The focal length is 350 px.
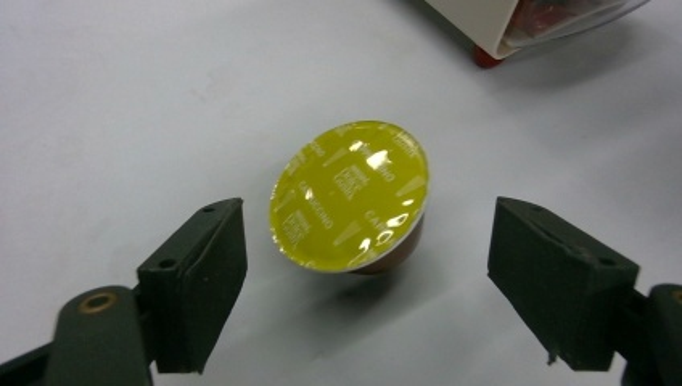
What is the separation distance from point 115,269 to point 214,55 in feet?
0.406

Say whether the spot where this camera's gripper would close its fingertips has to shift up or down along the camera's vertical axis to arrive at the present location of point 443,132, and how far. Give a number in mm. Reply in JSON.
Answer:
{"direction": "up", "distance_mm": 36}

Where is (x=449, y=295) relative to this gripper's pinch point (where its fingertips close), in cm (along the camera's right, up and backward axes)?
(2.9, -2.9, -1.1)

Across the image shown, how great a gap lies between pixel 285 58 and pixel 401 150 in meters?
0.118

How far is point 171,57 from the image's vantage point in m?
0.192

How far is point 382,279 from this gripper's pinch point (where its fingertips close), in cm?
2.8

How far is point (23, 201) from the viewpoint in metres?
0.143

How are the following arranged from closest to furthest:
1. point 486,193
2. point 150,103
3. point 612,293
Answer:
point 612,293
point 486,193
point 150,103

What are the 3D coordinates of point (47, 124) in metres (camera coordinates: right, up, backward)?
(-0.140, 0.033, -0.165)

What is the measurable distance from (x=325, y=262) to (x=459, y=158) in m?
0.092

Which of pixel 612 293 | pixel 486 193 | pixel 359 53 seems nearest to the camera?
pixel 612 293

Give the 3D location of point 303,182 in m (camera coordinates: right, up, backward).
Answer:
(-0.012, 0.003, -0.111)

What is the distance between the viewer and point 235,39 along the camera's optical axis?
20.1cm

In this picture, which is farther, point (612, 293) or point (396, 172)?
point (396, 172)

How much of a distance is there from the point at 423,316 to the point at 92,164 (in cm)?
15.3

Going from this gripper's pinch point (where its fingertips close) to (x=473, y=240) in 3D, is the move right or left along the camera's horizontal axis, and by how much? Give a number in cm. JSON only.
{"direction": "right", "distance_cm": 4.2}

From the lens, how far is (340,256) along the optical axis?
94 millimetres

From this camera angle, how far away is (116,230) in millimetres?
137

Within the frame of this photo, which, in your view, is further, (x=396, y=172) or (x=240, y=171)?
(x=240, y=171)

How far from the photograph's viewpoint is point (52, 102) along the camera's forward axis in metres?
0.173

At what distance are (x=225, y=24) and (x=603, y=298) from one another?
0.727 ft

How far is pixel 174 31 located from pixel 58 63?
0.063 metres

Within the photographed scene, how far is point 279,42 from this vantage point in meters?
0.199

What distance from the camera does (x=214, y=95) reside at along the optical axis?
0.176m

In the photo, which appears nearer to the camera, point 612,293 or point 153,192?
point 612,293

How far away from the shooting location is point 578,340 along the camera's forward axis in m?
0.066

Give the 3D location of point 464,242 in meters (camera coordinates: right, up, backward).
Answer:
(0.048, -0.019, -0.136)
